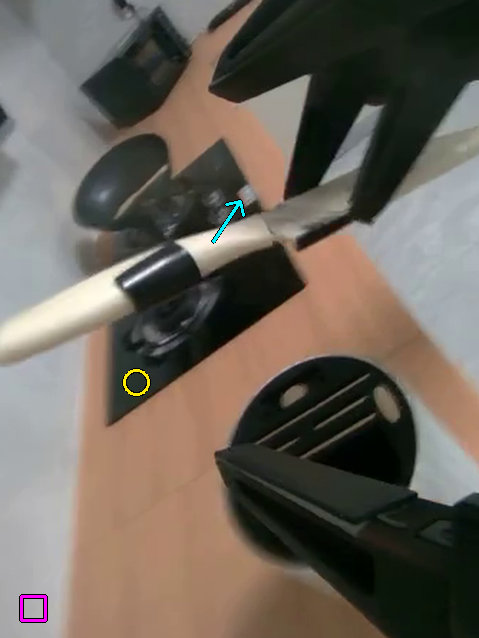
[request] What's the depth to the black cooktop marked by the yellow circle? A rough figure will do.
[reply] 814mm
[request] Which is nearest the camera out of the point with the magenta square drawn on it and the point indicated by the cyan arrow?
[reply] the point with the magenta square drawn on it
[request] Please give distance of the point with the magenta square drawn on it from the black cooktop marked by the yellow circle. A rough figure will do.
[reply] 344mm
